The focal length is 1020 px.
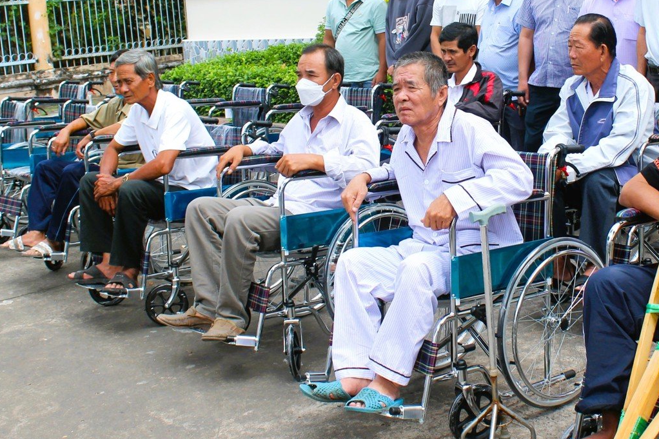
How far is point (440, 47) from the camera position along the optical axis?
5.89m

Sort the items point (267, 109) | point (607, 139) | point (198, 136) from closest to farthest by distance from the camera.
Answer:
point (607, 139) → point (198, 136) → point (267, 109)

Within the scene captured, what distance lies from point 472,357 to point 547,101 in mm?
2049

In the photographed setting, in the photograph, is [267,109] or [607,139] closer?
[607,139]

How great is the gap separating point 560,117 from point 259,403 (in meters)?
1.98

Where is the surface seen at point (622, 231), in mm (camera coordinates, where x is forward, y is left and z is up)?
(3502, -1023, -44)

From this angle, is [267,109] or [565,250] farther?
[267,109]

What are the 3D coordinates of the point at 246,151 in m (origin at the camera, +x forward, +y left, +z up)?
(5.29, 0.42, 0.35)

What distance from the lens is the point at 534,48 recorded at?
6063 millimetres

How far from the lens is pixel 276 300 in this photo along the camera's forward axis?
516 centimetres

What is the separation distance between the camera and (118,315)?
593 cm

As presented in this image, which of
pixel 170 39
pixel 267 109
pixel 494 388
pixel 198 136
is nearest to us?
pixel 494 388

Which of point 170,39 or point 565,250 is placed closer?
point 565,250

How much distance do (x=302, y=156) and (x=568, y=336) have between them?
4.92 feet

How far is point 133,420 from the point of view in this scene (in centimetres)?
438

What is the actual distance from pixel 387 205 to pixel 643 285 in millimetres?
1631

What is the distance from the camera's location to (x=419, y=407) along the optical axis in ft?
11.9

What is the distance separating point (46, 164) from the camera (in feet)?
21.9

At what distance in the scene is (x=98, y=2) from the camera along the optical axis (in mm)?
16400

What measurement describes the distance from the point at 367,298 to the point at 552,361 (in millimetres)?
831

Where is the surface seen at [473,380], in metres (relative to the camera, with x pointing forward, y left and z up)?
(4.37, -0.62, -0.68)

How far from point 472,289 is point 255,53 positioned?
29.3 ft

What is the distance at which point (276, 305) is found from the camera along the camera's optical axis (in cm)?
478
